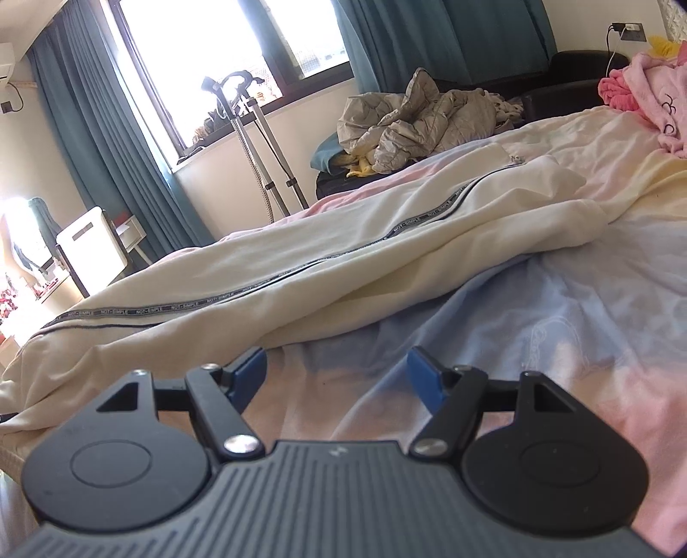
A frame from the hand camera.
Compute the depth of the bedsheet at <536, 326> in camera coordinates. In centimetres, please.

20.6 centimeters.

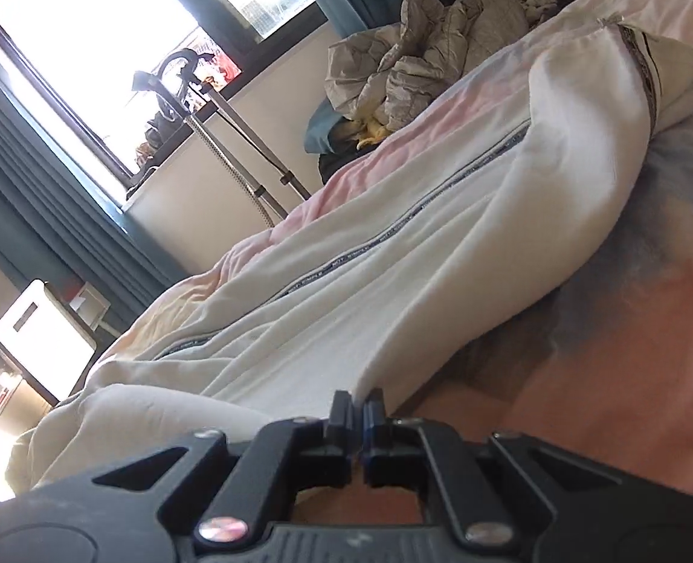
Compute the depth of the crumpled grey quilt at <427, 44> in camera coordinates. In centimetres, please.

115.5 centimeters.

